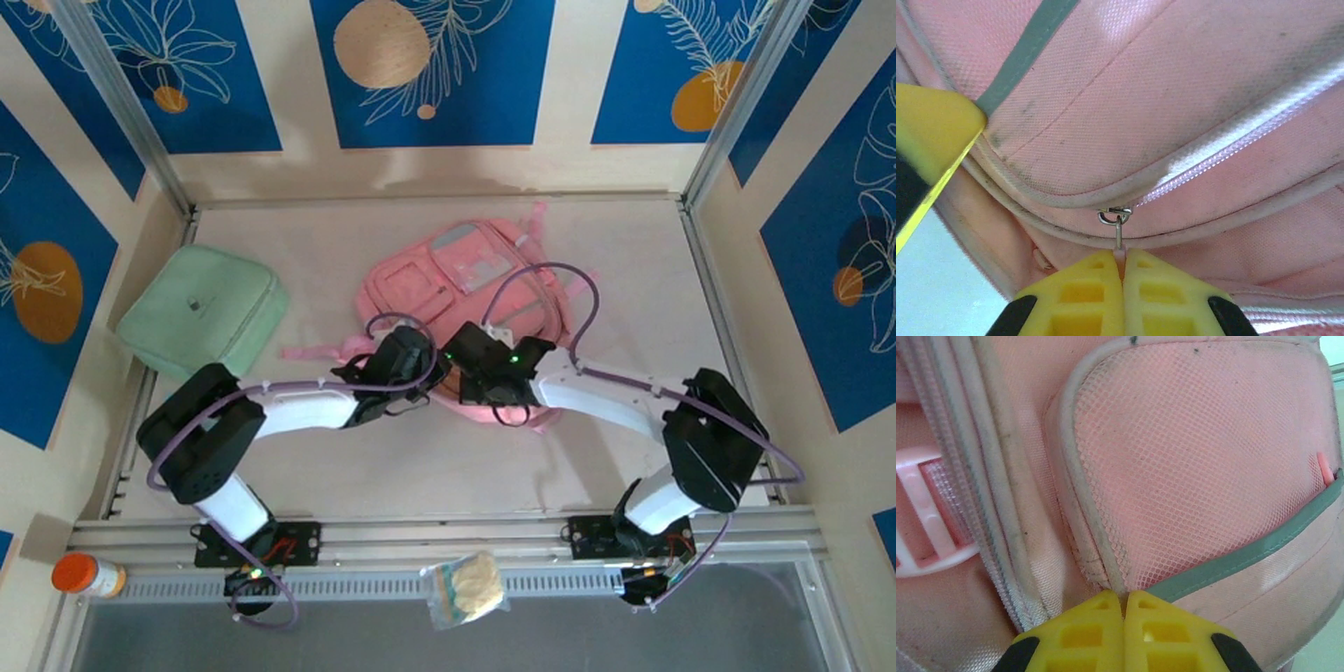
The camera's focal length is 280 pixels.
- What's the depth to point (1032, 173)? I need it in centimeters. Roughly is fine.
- ~12 cm
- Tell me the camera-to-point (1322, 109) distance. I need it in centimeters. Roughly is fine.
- ~10 cm
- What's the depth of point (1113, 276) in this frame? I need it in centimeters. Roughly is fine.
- ~8 cm
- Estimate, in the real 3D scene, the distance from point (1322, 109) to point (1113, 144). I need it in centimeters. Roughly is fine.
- ~8 cm
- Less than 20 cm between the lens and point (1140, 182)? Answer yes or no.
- yes
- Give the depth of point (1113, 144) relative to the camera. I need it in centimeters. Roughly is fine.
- ~11 cm
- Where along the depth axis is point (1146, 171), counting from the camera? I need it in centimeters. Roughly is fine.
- ~10 cm
